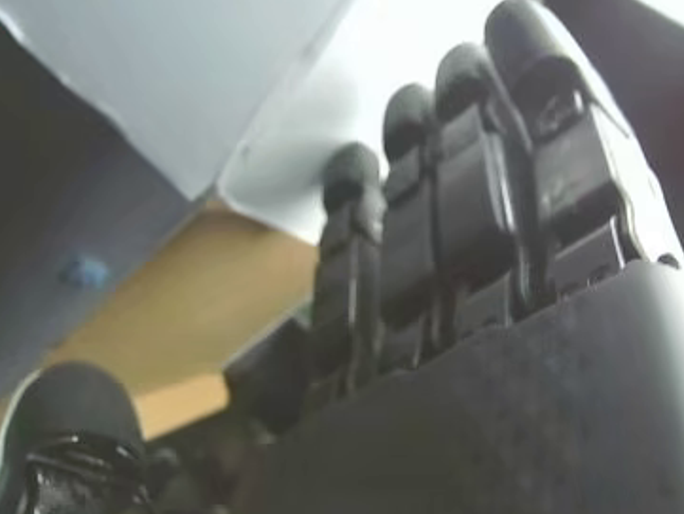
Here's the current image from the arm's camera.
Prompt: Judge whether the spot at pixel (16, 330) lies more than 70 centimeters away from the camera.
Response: No.

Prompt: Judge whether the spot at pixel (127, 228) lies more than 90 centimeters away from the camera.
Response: No.

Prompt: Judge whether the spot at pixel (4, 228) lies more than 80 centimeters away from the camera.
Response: No.

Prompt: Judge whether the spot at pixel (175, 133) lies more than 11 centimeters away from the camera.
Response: Yes.

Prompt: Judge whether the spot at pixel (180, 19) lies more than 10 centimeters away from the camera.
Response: Yes.

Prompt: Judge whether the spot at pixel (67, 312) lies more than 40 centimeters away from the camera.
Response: Yes.

